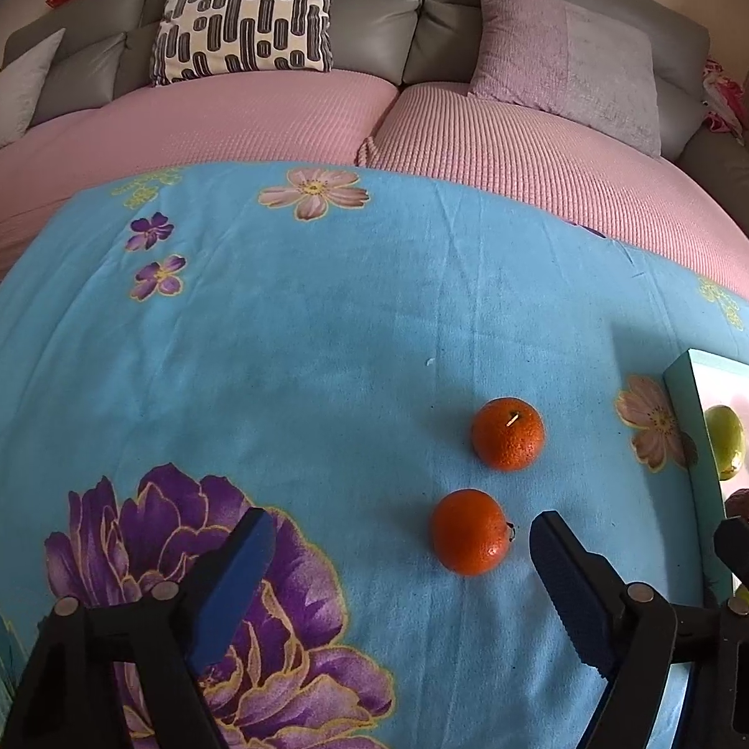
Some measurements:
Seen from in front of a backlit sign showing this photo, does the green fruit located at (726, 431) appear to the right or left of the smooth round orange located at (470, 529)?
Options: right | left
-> right
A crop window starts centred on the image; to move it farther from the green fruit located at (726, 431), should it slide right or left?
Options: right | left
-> left
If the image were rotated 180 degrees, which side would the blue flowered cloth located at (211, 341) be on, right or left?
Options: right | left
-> right
